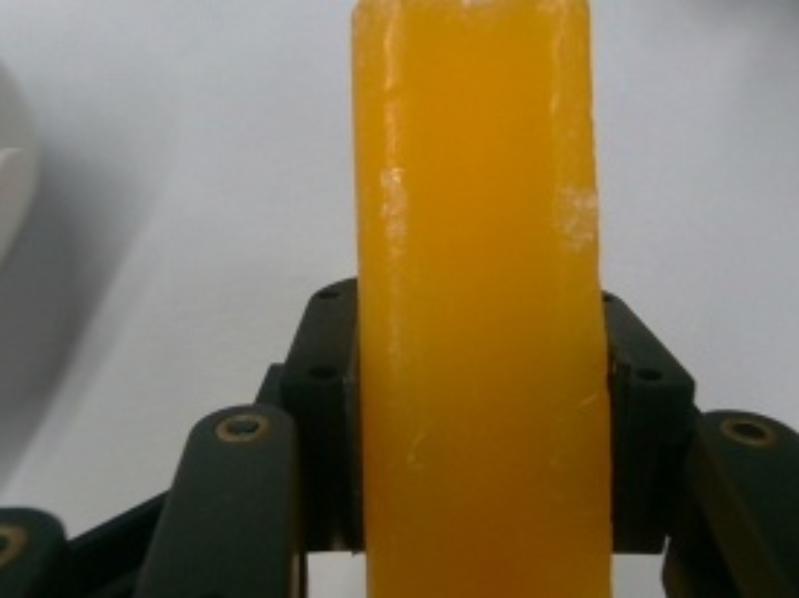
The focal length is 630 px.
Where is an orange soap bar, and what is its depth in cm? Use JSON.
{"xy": [480, 297], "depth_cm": 8.2}
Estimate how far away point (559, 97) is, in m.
0.084
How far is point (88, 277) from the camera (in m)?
0.192
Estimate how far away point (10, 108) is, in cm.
15.3
